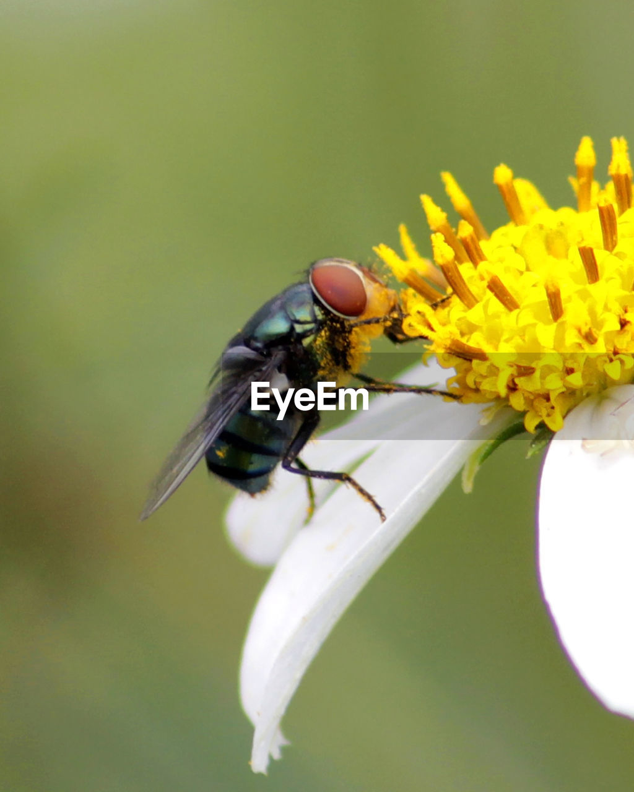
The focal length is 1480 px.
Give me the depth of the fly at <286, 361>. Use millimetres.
43 millimetres.

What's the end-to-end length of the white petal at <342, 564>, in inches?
Maybe 0.4 inches.

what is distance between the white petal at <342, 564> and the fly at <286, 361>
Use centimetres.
Around 0.6 centimetres.

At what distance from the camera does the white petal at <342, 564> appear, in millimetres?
Roughly 40 millimetres from the viewpoint.

